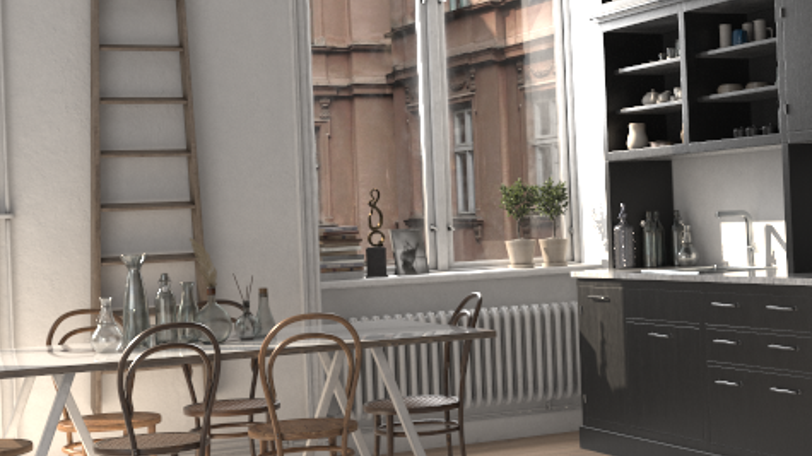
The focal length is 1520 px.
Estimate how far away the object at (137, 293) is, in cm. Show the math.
Endpoints: (131, 254), (138, 335)
Real size: about 34.4 cm
Apparent size = sqrt((138 - 131)^2 + (335 - 254)^2) = 81 px
Distance from the camera = focal length * real size / apparent size = 1520 * 34.4 / 81 = 645.5 cm
